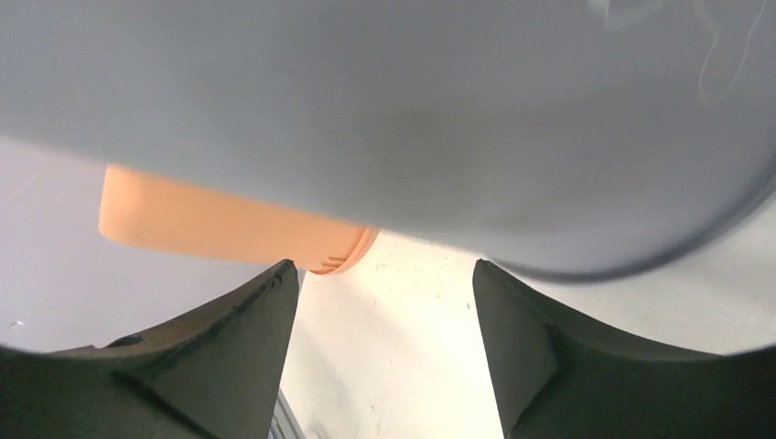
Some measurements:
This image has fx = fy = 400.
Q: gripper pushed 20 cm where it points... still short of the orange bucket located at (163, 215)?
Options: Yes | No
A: No
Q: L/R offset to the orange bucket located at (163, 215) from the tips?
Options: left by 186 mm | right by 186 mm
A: left by 186 mm
